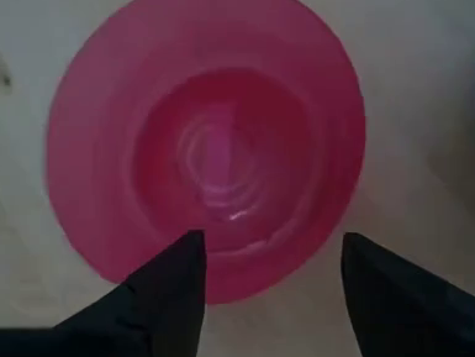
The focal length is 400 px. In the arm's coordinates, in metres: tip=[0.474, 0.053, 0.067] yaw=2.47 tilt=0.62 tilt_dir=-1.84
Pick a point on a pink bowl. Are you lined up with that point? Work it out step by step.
Pink bowl: at (206, 135)
Spot straight below the gripper: (293, 255)
Offset right in the image ≈ -0.037 m
Offset up in the image ≈ 0.055 m
Image right, in the arm's axes = (cos(yaw), sin(yaw)) = (cos(2.47), sin(2.47)) = (-0.783, 0.622)
Image up, in the arm's axes = (-sin(yaw), cos(yaw)) = (-0.622, -0.783)
Move = offset right × image right + offset up × image up = -0.037 × (-0.783, 0.622) + 0.055 × (-0.622, -0.783) = (-0.005, -0.066) m
Target = tip + move = (0.474, 0.053) + (-0.005, -0.066) = (0.469, -0.013) m
Length of the move = √((-0.005)² + (-0.066)²) = 0.066 m
Lined up (within 0.02 m)? 0.066 ≥ 0.02, so no
